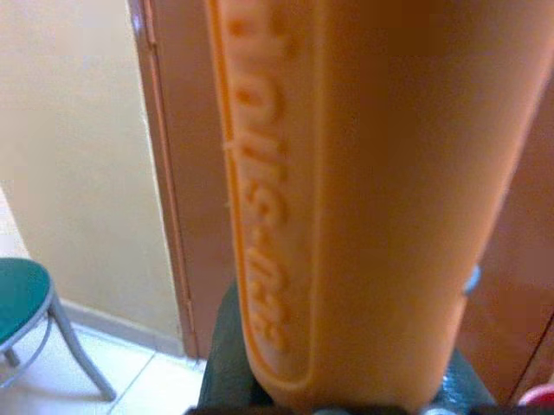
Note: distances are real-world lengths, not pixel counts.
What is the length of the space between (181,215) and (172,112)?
0.236 metres

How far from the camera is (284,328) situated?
60mm

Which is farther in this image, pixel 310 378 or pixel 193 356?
pixel 193 356

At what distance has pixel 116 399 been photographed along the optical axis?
2.813 feet

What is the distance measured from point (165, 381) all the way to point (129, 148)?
0.603 meters

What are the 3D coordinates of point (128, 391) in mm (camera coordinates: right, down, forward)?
(-390, 464, 875)

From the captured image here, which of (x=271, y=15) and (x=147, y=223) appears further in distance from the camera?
(x=147, y=223)

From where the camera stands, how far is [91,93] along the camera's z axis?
69.4 centimetres

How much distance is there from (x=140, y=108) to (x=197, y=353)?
2.240 ft

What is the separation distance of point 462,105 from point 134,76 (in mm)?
718

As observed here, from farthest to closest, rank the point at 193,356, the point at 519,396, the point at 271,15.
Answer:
the point at 193,356 → the point at 519,396 → the point at 271,15

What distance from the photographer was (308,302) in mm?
55

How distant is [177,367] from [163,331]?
11.9 cm

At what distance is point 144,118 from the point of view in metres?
0.690

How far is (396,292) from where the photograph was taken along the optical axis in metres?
0.051

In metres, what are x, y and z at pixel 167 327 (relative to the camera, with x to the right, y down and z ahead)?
(-0.329, 0.341, 0.995)

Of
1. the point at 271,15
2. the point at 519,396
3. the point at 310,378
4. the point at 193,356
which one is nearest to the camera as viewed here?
the point at 271,15

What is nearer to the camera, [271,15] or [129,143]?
[271,15]

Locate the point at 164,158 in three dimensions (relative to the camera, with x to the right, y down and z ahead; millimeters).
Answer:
(-243, -104, 719)

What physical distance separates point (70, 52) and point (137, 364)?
77.7cm

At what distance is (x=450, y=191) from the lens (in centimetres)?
4.5

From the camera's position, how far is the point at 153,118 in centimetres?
67.7

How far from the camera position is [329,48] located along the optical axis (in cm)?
3.9
